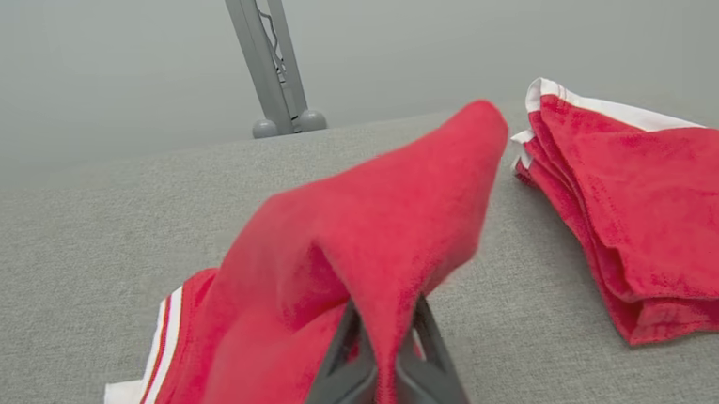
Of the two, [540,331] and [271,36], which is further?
[271,36]

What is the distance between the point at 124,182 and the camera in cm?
40.9

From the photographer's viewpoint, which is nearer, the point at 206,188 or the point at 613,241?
the point at 613,241

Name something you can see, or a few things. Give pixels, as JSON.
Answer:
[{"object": "fabric", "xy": [361, 234]}]

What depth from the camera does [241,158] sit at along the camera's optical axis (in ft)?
1.37

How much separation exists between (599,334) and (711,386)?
5.2 cm

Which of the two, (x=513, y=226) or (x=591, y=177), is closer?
(x=591, y=177)

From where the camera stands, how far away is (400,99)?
2.354 ft

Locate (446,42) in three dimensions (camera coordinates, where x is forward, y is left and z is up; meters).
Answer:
(0.666, -0.121, 0.217)

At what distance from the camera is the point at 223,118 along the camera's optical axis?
0.72m

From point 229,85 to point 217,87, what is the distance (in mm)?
18

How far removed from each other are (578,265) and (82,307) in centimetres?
29.7

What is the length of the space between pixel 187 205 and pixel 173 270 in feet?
0.24

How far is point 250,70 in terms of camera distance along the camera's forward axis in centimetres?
68.1

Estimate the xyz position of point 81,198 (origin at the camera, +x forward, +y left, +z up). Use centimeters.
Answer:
(39.7, 23.0, 0.2)

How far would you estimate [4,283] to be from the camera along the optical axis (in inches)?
12.37

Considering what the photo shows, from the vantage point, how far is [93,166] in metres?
0.45

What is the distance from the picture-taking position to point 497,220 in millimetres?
295
